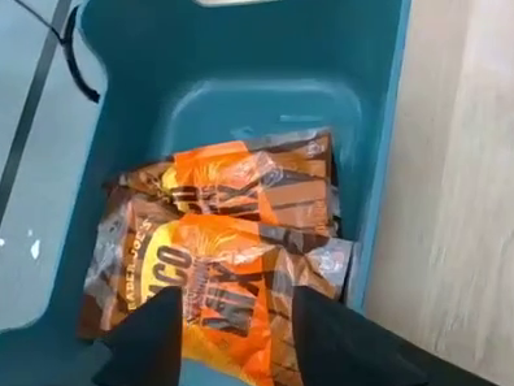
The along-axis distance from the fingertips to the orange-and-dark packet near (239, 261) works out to 7.6 centimeters.
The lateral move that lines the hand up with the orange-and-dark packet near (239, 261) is 0.7 centimeters right.
